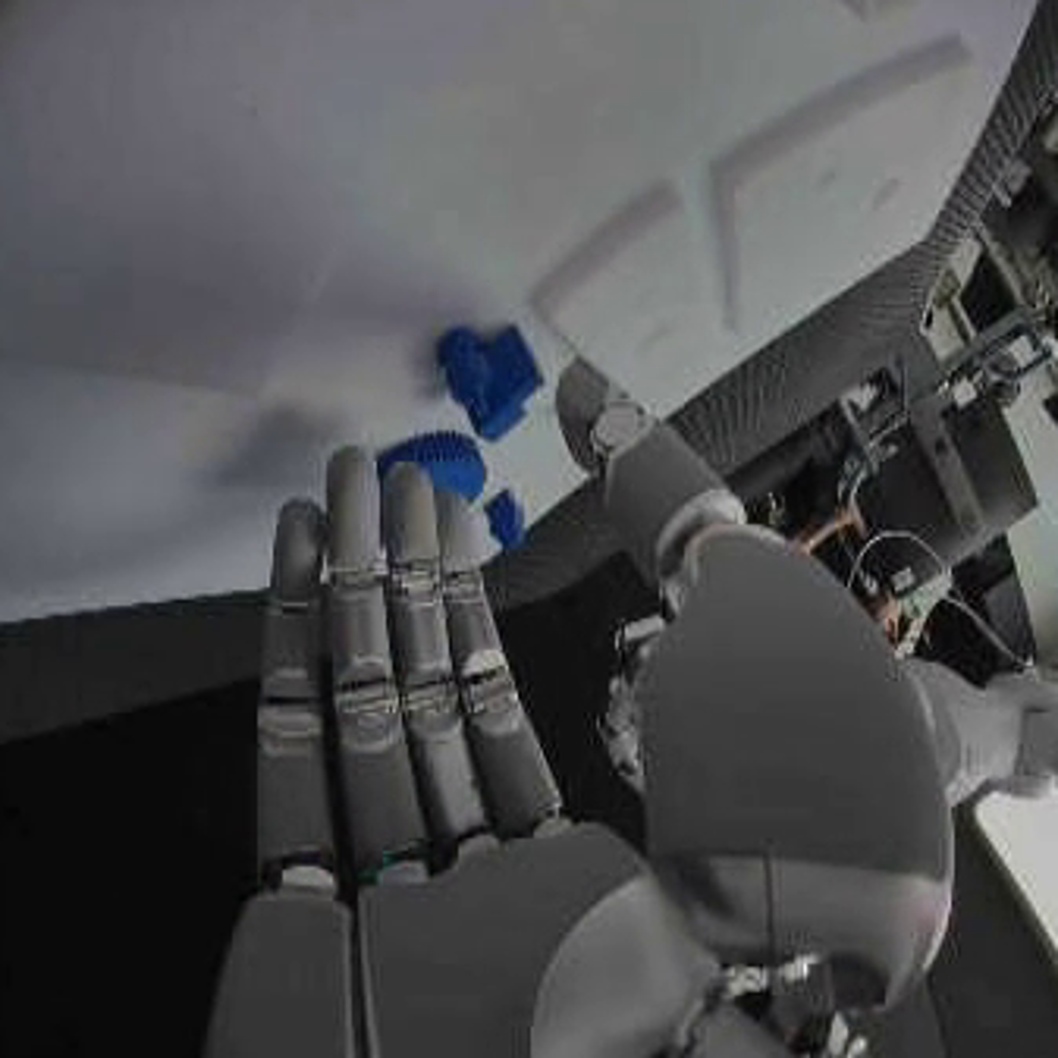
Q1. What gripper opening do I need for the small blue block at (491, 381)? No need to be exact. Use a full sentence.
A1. The small blue block at (491, 381) is roughly 1 inch across.

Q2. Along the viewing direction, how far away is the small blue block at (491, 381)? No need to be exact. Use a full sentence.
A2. Relative to the camera, the small blue block at (491, 381) sits at a depth of 5 inches.

